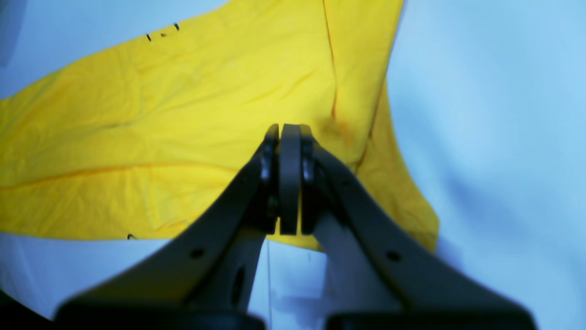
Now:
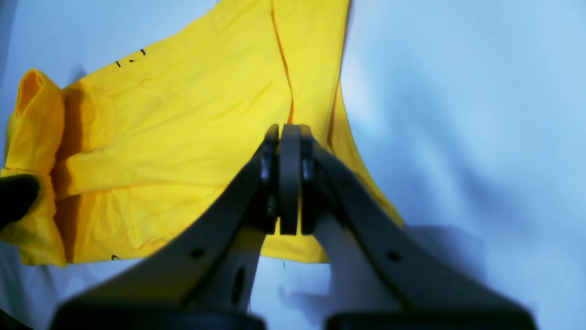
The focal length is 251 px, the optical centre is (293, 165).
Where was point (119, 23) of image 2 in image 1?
out of view
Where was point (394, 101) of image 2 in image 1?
[439, 98]
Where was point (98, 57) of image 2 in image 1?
[125, 31]
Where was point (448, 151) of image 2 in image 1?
[491, 153]
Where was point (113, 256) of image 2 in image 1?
[129, 235]
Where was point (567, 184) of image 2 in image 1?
out of view
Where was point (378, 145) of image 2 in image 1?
[419, 142]
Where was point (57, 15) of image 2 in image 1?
out of view
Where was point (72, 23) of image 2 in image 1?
out of view
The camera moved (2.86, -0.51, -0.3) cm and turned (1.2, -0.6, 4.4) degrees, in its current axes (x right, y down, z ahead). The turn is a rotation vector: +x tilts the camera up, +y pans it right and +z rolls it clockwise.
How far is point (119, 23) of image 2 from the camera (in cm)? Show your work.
Same point in image 1: out of view, so can't triangulate
Depth by eye ≈ 27.3 cm
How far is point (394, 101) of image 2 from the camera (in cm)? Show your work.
Same point in image 1: (439, 98)
Lens distortion: small
Without the rotation = (439, 98) rotated by (-1.2, 0.6, -4.4) degrees = (436, 92)
Disparity in x = 436 − 394 = 42 px
Pixels from centre = 436 − 293 = 143 px
Depth = (focal length × move right − pixels from centre × move ahead) ÷ disparity = (251 × 2.86 − 143 × (-0.3)) ÷ 42 = (717.86 − (-42.9)) ÷ 42 = 760.76 ÷ 42 = 18.1 cm
